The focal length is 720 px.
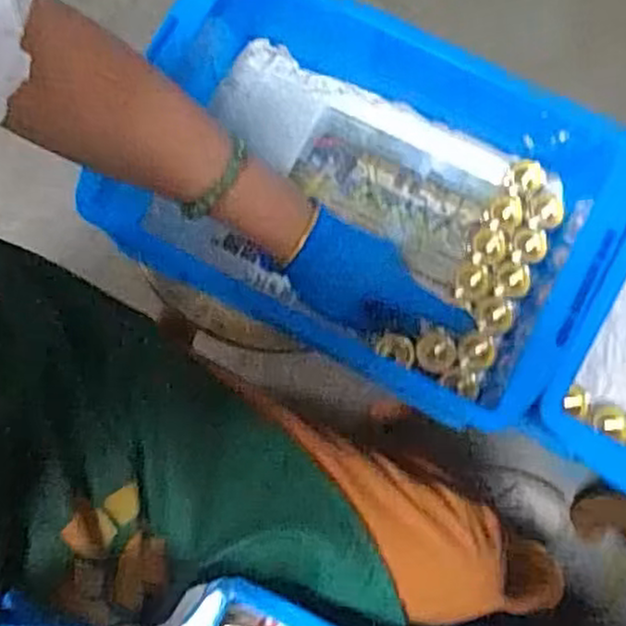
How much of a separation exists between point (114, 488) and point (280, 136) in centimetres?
33.3

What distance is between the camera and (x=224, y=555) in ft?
1.460

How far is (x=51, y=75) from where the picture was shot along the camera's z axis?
0.367 metres

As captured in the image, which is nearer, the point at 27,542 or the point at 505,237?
the point at 27,542

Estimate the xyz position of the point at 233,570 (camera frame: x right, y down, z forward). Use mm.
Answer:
(-49, 160, 447)

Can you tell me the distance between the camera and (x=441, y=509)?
1.663 feet

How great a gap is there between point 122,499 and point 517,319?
325mm

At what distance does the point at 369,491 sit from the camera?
499 millimetres

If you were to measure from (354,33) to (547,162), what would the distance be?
0.621ft

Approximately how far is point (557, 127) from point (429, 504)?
30.3 cm

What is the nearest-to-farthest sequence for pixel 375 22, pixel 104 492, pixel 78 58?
pixel 78 58 → pixel 104 492 → pixel 375 22

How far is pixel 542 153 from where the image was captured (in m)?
0.591

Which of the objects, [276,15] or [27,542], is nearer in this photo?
[27,542]

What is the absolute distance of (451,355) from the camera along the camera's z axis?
570mm

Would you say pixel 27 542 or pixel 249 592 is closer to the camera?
pixel 27 542

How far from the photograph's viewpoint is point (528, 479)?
0.966 meters

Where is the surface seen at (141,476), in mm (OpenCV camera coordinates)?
(-108, 103, 450)

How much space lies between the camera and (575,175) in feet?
1.903

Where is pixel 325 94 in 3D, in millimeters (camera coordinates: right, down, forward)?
(10, -188, 625)

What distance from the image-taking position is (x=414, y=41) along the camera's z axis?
591 millimetres

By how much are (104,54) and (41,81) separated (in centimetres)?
3.7

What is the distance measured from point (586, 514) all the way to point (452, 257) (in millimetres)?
493

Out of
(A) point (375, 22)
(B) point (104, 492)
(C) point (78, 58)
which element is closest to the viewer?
(C) point (78, 58)
